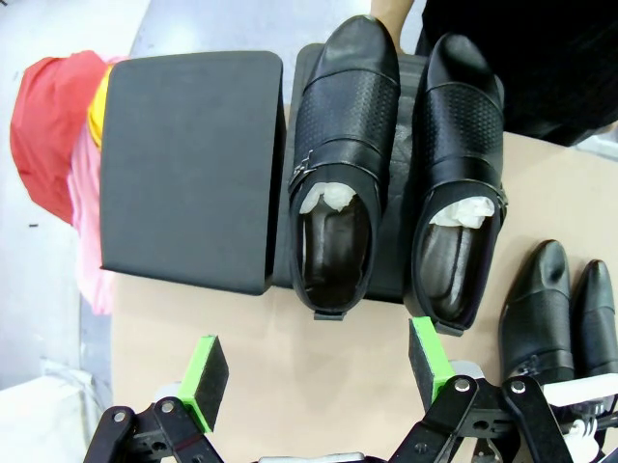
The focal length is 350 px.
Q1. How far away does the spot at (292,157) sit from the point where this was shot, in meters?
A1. 0.332 m

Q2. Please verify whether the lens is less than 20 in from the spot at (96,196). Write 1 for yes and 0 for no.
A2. 0

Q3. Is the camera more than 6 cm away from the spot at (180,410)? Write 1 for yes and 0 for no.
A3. 1

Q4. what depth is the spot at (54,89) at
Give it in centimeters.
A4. 57.6 cm

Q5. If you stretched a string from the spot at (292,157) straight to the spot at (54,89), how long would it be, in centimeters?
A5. 65.3 cm

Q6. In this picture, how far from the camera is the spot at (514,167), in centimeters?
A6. 40.5 cm

